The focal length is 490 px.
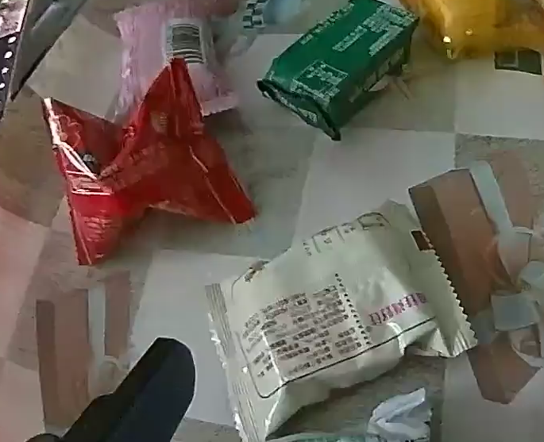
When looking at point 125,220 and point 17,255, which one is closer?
point 125,220

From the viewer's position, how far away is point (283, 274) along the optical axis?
0.548ft

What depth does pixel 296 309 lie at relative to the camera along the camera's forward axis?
0.16m

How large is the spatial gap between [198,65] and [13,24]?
177mm

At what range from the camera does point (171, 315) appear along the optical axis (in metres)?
0.19

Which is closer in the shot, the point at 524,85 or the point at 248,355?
the point at 248,355

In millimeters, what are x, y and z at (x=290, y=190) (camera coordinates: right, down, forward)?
(8, -13, 204)

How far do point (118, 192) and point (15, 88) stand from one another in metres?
0.18

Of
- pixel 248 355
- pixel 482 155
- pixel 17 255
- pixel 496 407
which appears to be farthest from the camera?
pixel 17 255

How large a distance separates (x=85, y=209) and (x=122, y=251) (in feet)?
0.10

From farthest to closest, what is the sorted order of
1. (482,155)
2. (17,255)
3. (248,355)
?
(17,255), (482,155), (248,355)

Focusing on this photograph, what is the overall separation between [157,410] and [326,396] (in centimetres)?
8.0

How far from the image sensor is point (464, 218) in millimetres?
178

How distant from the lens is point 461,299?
0.16 meters

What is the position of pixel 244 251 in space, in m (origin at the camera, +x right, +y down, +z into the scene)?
(-0.011, 0.012, 0.196)

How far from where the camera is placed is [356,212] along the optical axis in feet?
0.63

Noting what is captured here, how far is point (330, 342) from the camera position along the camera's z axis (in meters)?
0.15

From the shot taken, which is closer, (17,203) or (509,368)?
(509,368)

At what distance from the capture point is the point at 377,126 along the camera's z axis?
0.688ft

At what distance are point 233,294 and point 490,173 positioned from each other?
11.3 centimetres

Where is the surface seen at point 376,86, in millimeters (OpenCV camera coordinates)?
(46, -62, 213)

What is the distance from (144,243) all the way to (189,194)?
0.04m

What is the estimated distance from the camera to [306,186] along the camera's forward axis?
0.20m
